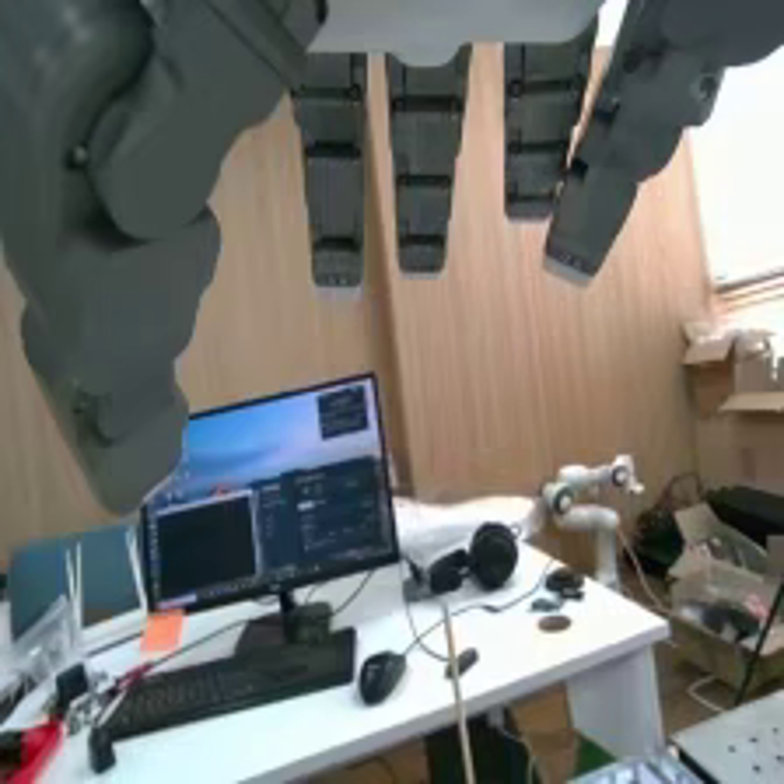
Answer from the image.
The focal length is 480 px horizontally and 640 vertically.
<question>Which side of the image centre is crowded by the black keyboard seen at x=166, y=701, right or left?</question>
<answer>left</answer>
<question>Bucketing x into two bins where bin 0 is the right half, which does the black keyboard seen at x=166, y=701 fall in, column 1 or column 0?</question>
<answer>column 1</answer>
